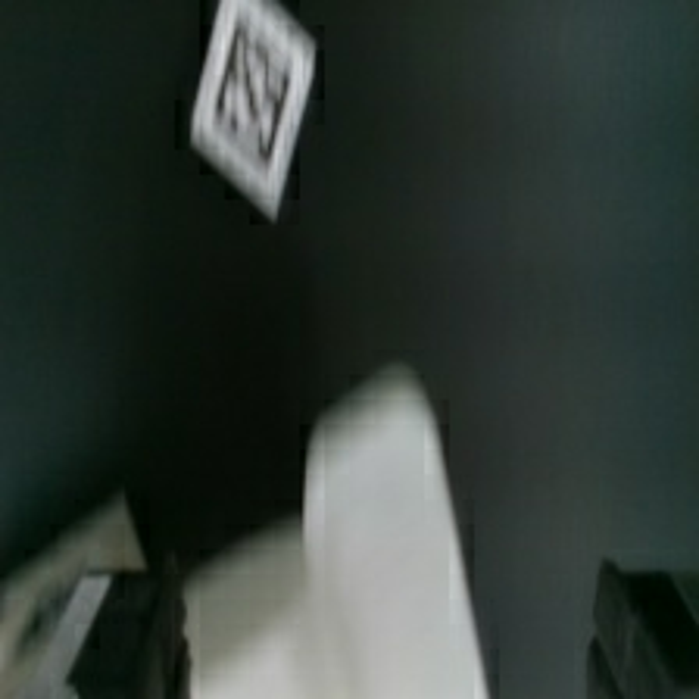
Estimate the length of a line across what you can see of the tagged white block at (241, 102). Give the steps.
Physical span: about 3.2 cm
Edges: (201, 92), (301, 117)
Span in the image = sqrt((301 - 201)^2 + (117 - 92)^2) = 103 px
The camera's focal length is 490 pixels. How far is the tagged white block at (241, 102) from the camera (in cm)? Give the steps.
Distance from the camera = focal length * physical span / span in the image = 490 * 3.2 / 103 = 15.2 cm
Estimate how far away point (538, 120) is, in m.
0.200
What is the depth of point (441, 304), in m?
0.208
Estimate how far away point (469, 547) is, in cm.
22.6
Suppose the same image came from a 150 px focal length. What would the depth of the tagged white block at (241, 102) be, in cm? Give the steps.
Distance from the camera = focal length * physical span / span in the image = 150 * 3.2 / 103 = 4.7 cm
